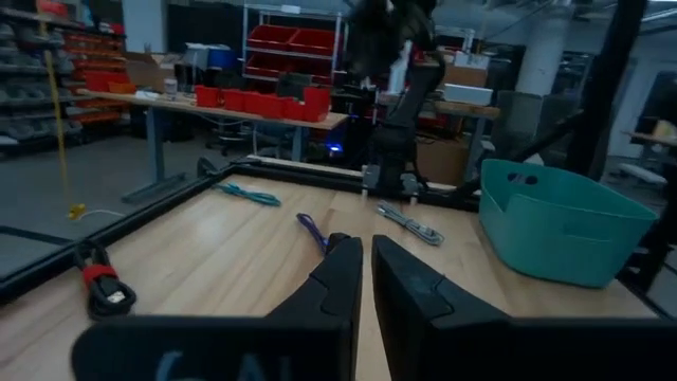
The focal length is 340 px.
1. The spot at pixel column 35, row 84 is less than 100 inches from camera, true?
Nope.
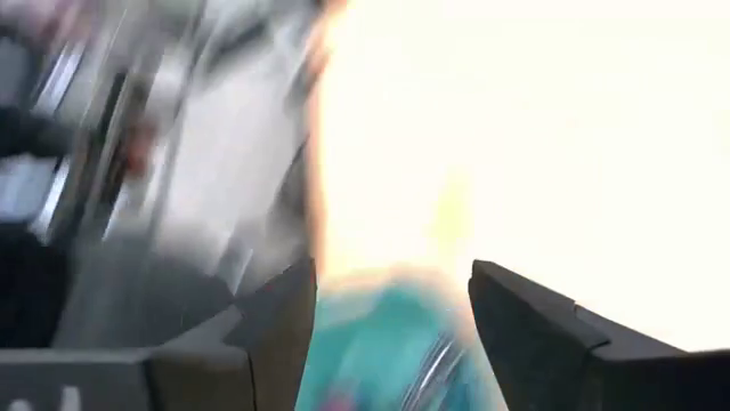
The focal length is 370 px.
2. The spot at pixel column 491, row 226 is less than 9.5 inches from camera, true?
Nope.
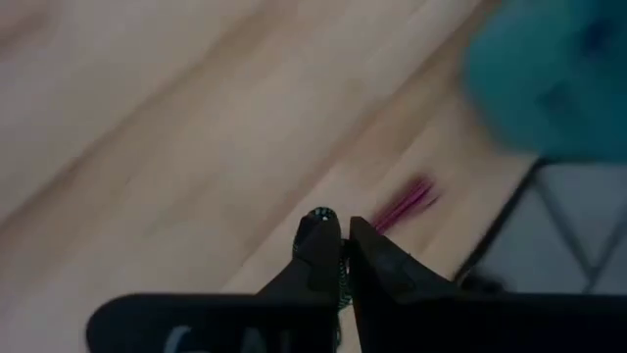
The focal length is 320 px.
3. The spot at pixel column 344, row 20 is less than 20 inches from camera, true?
Yep.
